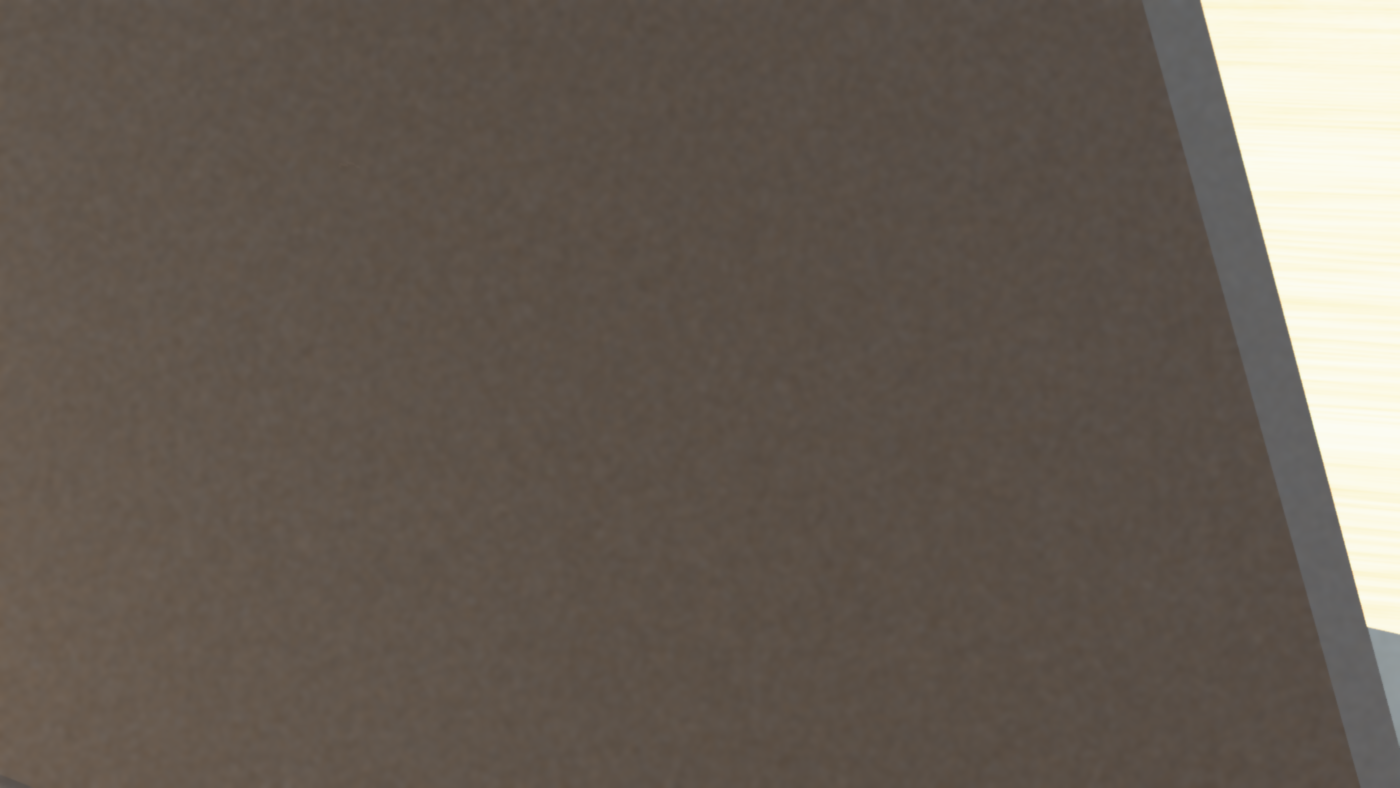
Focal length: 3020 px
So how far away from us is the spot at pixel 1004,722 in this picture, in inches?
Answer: 13.8 in
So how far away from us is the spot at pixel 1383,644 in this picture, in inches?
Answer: 24.4 in
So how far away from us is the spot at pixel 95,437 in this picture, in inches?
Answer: 18.1 in
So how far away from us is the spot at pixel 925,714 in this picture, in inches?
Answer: 14.2 in
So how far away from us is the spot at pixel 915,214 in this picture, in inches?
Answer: 12.0 in
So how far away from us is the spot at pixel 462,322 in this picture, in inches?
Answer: 14.6 in
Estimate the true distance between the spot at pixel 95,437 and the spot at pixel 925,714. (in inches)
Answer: 6.2 in
